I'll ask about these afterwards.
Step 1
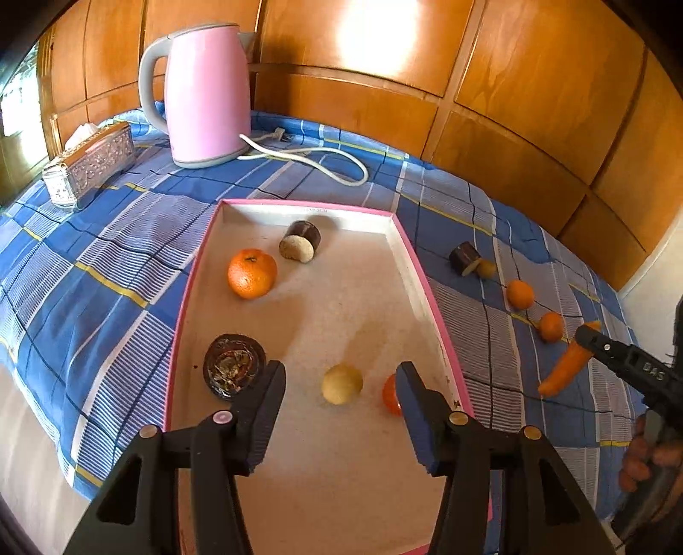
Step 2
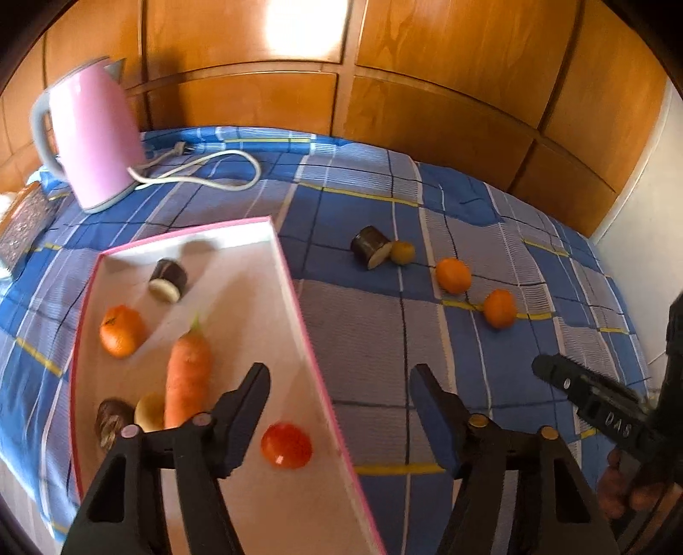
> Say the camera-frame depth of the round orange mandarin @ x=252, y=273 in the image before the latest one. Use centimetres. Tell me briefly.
Approximately 18.2 cm.
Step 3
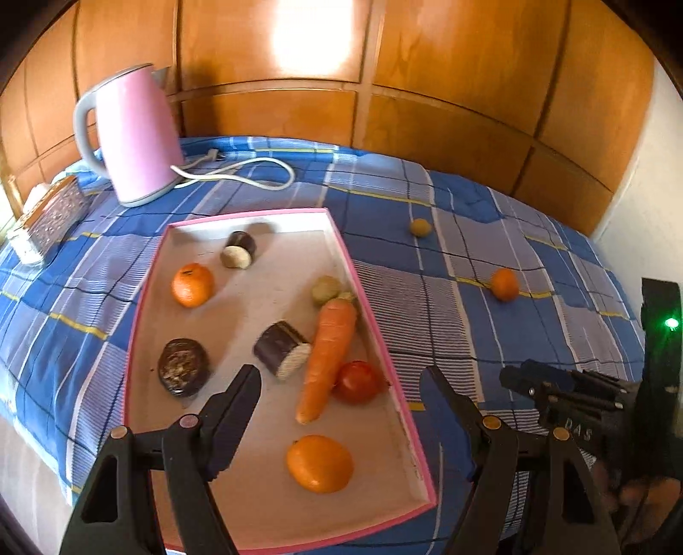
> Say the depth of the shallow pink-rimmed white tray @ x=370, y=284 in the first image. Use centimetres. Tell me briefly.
Maybe 23.9 cm.
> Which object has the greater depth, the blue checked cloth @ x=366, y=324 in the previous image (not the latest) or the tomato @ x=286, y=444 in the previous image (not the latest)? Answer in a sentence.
It's the blue checked cloth.
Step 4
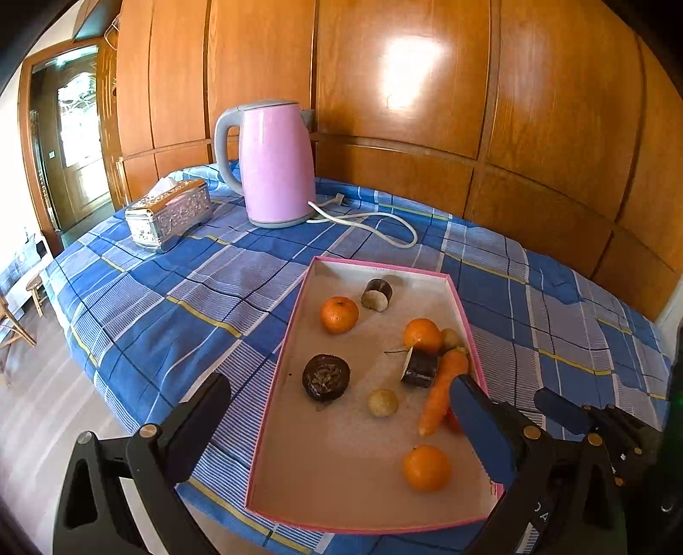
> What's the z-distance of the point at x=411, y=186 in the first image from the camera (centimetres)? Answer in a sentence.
It's about 38.6 cm away.
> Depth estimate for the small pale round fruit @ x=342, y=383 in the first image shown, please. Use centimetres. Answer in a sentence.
Its depth is about 15.2 cm.
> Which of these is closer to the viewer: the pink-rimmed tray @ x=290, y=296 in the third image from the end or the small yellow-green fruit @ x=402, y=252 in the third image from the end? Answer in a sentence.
The pink-rimmed tray is nearer.
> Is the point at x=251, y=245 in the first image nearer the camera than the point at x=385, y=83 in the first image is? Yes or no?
Yes.
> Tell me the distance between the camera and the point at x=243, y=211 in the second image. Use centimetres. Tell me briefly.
Depth: 27.8 cm.
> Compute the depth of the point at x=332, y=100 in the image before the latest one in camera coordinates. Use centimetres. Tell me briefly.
Maybe 39.1 cm.
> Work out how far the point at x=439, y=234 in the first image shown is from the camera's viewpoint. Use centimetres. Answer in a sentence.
It's 33.3 cm away.
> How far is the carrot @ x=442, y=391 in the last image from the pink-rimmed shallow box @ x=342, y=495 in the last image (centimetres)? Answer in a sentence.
I get 12.2 cm.
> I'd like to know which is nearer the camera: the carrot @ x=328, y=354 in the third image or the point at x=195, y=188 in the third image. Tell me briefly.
The carrot @ x=328, y=354 in the third image.
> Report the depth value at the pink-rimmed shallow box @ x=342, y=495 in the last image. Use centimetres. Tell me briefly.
About 15.6 cm from the camera.
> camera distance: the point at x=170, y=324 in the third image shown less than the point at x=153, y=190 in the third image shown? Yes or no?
Yes.
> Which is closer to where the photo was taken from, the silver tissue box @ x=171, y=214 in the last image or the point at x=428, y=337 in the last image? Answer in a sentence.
The point at x=428, y=337 in the last image sits closer.
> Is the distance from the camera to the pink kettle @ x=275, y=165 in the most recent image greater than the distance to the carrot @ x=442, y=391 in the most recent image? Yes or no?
Yes.
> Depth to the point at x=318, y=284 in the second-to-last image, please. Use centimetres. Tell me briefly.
Close to 22.3 cm.
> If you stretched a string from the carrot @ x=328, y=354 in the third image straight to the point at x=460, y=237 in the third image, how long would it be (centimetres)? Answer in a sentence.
It's about 28.1 cm.
